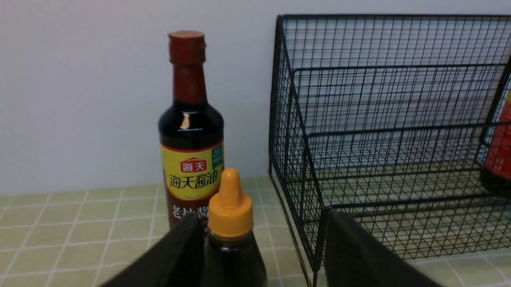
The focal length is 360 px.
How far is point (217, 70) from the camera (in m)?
0.467
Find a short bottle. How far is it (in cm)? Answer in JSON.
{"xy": [234, 269], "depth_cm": 25.0}
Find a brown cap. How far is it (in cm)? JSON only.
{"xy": [187, 44], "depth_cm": 29.4}
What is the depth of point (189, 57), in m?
0.299
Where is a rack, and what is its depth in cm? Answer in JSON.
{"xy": [391, 84], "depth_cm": 52.4}
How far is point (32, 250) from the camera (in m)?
0.404
